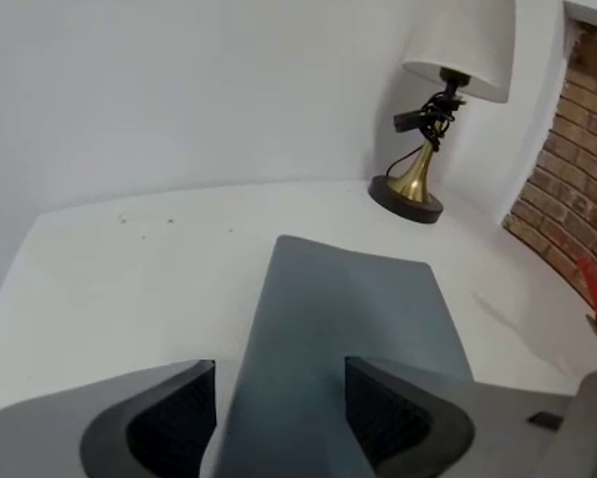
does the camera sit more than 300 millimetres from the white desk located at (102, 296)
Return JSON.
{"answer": false}
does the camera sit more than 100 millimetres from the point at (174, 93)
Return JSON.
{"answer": true}
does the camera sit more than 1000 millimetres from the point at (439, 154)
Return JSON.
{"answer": false}
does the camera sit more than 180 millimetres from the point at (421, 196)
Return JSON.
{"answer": true}
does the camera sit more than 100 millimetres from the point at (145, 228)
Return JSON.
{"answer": true}
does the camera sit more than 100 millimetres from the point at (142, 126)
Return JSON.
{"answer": true}
